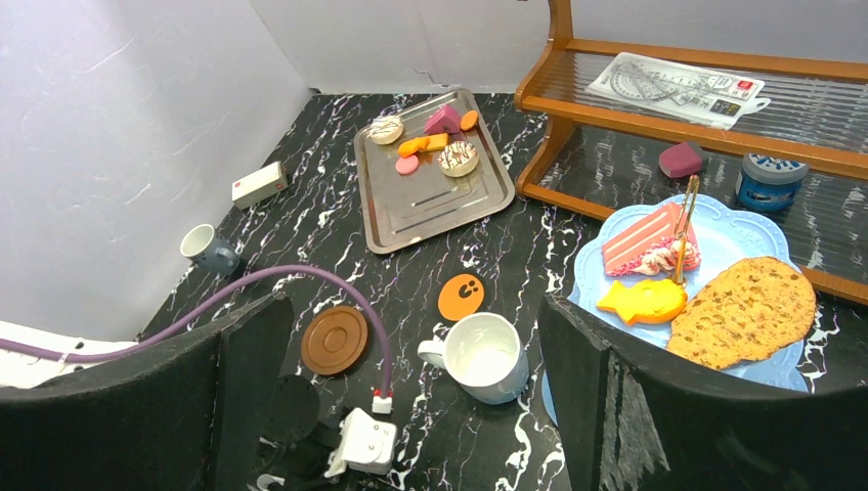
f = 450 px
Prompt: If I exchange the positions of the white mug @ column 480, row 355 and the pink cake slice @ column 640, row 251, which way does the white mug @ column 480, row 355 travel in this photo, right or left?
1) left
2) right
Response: 2) right

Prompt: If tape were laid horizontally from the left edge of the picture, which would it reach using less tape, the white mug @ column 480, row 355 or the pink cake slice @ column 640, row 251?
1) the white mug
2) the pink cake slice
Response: 1) the white mug

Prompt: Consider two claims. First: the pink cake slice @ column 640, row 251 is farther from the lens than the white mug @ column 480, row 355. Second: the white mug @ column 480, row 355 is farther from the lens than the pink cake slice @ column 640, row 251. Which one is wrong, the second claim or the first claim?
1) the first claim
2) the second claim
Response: 1) the first claim

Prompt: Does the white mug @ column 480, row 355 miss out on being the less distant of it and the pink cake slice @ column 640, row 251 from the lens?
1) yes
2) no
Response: 1) yes

